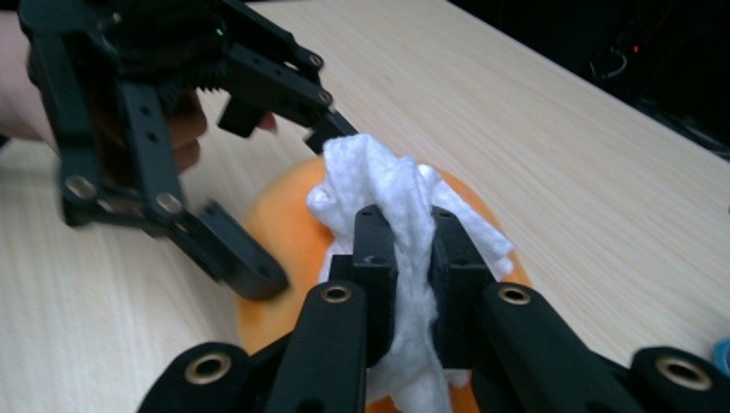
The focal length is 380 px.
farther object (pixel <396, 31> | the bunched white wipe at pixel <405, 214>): pixel <396, 31>
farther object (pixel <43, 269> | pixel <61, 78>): pixel <43, 269>
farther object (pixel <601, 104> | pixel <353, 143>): pixel <601, 104>
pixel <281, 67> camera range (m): 0.165
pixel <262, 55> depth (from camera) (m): 0.174
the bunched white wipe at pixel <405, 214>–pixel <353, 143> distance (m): 0.035
